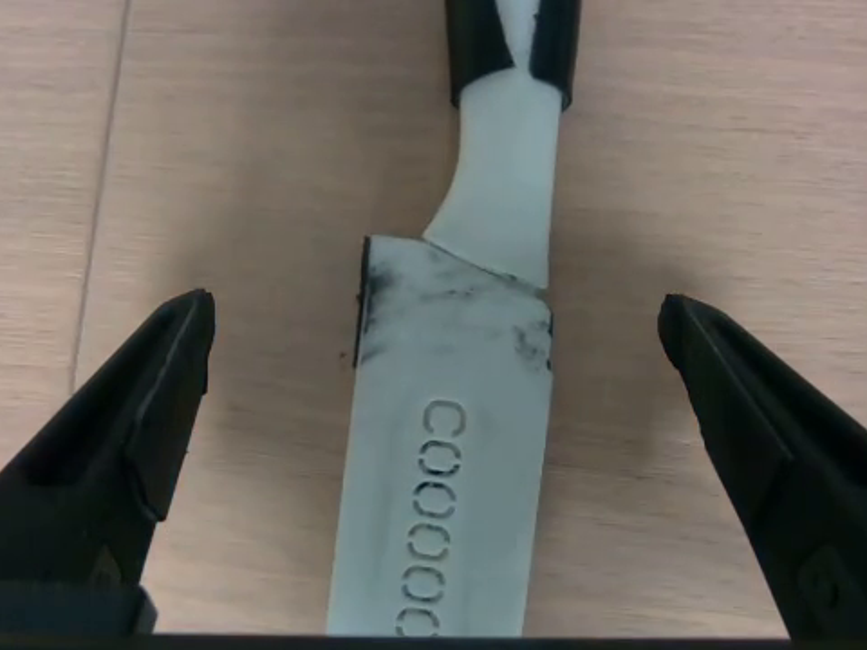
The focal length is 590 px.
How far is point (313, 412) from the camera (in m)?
0.138
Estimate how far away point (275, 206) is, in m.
0.140
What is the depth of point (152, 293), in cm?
14.1
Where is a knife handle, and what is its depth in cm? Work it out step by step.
Location: (499, 42)
Edge pixels: (450, 54), (575, 54)
Size in pixels = 575 - 450 = 125 px
Actual size ~ 2.9 cm
Depth = focal length * actual size / size in pixels = 590 * 2.9 / 125 = 13.7 cm
